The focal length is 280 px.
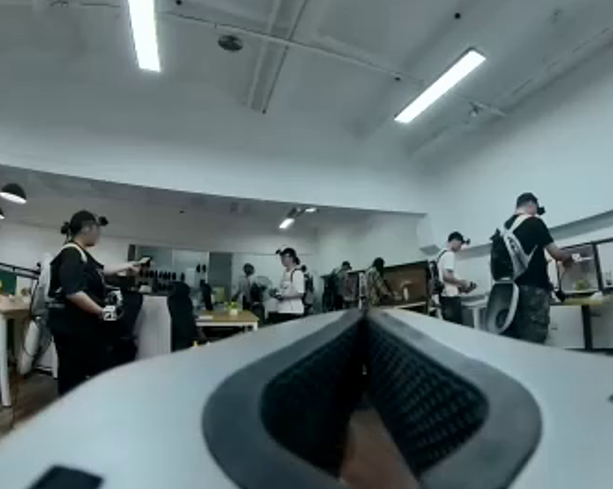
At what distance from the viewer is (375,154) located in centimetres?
399.1

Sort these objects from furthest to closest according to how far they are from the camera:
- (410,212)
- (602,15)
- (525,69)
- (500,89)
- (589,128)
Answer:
(410,212) → (500,89) → (525,69) → (589,128) → (602,15)

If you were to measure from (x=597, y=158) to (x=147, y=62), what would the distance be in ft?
14.187

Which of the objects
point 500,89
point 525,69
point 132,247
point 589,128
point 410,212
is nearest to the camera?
point 589,128

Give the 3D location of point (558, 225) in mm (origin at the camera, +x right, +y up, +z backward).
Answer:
(2715, 65, -2327)

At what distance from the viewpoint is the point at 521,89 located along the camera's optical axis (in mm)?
2183

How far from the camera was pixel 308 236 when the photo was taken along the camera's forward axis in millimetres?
6189

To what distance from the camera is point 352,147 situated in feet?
12.760

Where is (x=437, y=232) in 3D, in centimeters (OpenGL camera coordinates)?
(205.7, 12.9, -412.7)

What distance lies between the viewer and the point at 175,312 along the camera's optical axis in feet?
8.691

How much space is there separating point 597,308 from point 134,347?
14.619ft

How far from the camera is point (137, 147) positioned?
3021mm

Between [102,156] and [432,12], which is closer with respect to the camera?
[432,12]

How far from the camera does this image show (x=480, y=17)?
168.1cm

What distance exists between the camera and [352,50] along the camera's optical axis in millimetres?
2435

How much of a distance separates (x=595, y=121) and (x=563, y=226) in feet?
3.987

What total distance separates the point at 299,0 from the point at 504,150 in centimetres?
301.1

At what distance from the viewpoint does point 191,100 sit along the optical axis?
10.586ft

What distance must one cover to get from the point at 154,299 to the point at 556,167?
4500 mm

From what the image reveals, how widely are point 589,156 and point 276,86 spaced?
3631 millimetres

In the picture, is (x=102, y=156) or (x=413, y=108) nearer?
(x=413, y=108)

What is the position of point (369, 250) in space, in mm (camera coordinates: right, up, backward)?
(1388, -172, -6212)

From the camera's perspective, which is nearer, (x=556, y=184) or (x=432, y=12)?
(x=432, y=12)
